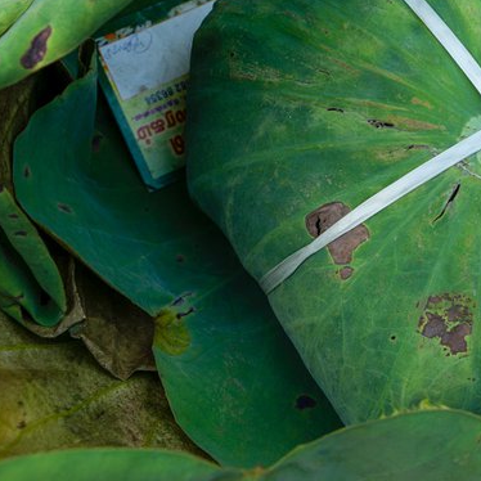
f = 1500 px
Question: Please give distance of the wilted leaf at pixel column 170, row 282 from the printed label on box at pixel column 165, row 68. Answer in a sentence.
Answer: Going straight from the wilted leaf at pixel column 170, row 282 to the printed label on box at pixel column 165, row 68 covers 3.6 inches.

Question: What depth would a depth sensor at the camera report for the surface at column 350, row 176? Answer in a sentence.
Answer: The depth of the surface at column 350, row 176 is 22.3 inches.

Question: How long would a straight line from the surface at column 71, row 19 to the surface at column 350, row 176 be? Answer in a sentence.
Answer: The direct distance between the surface at column 71, row 19 and the surface at column 350, row 176 works out to 4.8 inches.

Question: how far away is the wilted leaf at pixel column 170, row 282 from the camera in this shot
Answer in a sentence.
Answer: The distance from the camera to the wilted leaf at pixel column 170, row 282 is 24.6 inches.

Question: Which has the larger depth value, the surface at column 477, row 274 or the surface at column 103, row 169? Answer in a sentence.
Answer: Comparing the surface at column 103, row 169 and the surface at column 477, row 274, the more distant object is the surface at column 103, row 169.

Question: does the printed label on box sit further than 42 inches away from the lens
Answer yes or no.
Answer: No

